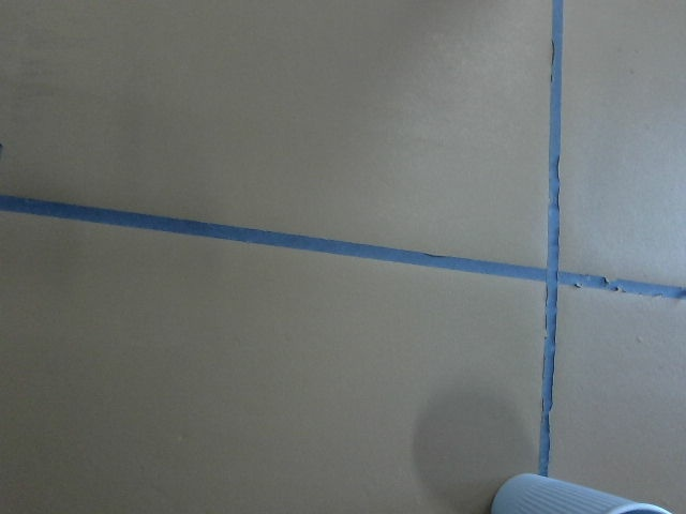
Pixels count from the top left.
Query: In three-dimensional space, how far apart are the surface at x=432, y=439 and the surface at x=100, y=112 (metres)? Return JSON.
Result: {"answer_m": 0.324}
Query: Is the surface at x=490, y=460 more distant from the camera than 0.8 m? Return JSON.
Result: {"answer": false}
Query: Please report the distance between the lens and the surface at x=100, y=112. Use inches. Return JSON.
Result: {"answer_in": 13.3}
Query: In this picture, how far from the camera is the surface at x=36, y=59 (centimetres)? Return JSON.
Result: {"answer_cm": 33.4}
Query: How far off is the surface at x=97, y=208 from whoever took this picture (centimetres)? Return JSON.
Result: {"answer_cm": 33.0}
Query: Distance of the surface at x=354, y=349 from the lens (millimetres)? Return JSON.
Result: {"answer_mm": 353}
